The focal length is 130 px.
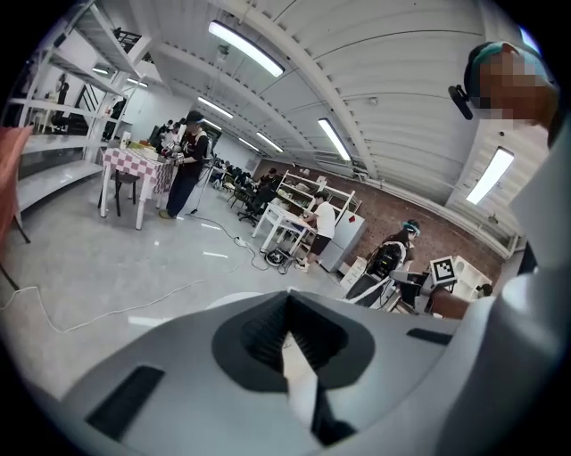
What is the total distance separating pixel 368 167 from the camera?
277.1 cm

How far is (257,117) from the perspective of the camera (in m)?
3.340

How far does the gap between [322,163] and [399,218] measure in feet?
8.832

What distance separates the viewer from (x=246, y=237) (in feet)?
8.169

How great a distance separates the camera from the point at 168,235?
131.0 centimetres

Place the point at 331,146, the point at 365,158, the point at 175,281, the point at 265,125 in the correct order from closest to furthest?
the point at 175,281, the point at 365,158, the point at 331,146, the point at 265,125

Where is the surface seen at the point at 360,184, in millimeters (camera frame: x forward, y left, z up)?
(3387, -2117, 1203)

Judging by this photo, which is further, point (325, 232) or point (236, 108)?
point (236, 108)

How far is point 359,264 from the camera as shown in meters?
2.524

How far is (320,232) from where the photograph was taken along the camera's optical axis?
2312 mm

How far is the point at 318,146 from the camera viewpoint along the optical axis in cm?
353.7

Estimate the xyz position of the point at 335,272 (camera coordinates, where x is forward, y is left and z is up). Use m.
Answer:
(3.193, -1.280, -1.164)

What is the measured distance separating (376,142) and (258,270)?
3.035m

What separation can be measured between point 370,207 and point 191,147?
3.814m

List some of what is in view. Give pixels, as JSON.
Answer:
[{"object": "flat white drawstring", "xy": [299, 374]}]

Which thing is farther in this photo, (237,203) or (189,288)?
(237,203)

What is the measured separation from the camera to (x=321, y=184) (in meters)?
3.596

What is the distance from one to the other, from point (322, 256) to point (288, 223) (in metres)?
1.173
